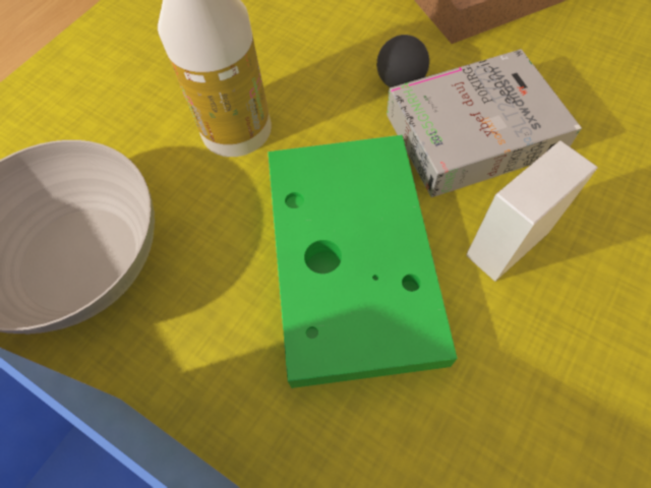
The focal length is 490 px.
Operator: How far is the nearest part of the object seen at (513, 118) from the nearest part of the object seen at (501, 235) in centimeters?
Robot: 3.2 cm
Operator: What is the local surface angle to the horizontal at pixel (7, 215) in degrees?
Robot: 54°
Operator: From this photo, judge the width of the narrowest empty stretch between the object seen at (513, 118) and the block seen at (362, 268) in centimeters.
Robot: 0.5 cm
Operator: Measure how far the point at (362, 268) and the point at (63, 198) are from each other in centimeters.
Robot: 23.0 cm
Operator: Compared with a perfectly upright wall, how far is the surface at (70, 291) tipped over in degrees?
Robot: 90°
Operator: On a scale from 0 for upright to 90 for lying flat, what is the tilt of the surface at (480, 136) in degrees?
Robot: 90°
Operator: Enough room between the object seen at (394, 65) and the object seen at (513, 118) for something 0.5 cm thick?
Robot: yes
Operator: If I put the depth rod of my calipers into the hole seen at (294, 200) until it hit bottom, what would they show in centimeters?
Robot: 0.5 cm
